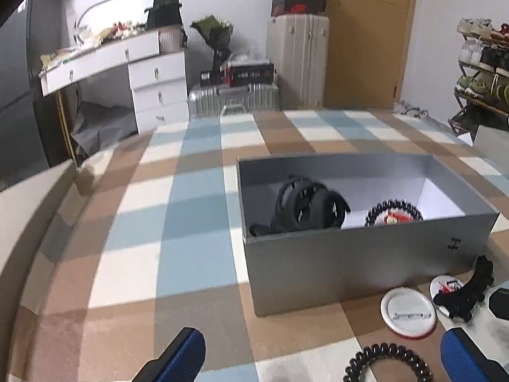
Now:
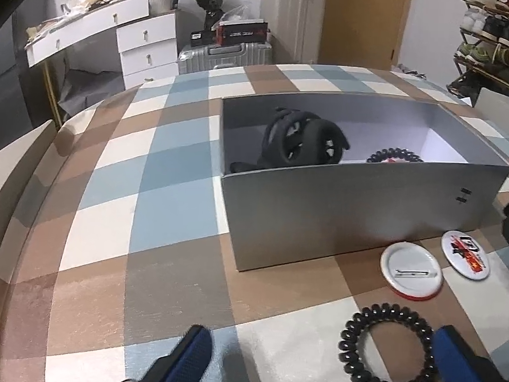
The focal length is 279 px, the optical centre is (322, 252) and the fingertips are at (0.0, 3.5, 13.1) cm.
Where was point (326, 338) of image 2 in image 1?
[333, 373]
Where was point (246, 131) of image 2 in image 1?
[260, 190]
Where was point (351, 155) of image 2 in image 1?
[353, 208]
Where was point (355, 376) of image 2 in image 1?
out of view
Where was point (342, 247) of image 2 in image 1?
[347, 295]
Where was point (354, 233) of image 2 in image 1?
[357, 282]
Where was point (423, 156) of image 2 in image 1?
[419, 207]
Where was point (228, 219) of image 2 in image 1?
[248, 271]
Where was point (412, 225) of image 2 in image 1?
[408, 272]
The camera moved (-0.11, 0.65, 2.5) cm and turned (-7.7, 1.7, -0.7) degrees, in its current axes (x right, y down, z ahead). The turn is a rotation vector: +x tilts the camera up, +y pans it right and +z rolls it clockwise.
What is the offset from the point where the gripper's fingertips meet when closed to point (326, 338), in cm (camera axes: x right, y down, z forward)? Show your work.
In image 1: (333, 373)
Lens distortion: small
Corrected for the turn = (333, 373) rotated by (7.7, -1.7, 0.7) degrees = (323, 331)
Shift in y = 331 - 338 = -7 px, too small to triangulate
Depth by eye ≈ 13.2 cm
Right of the camera = (x - centre x) · depth / focal length = (326 - 322) · 13.2 / 279 = 0.2 cm
Down from the camera = (y - centre y) · depth / focal length = (338 - 252) · 13.2 / 279 = 4.1 cm
From the fingertips = (right, down, depth) - fingertips = (0.2, 4.1, 13.2) - (0.0, 3.5, 13.1) = (0.2, 0.6, 0.1) cm
If I closed now, would that point be between the fingertips? yes
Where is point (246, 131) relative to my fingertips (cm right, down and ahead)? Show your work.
In image 1: (260, 190)
Lens distortion: too large to triangulate
Depth by eye ≈ 17.9 cm
Right of the camera ≈ -5.4 cm
Down from the camera ≈ -8.6 cm
From the fingertips = (right, down, depth) - fingertips = (-5.4, -8.6, 17.9) - (0.0, 3.5, 13.1) = (-5.4, -12.1, 4.8) cm
If I closed now, would that point be between the fingertips? no
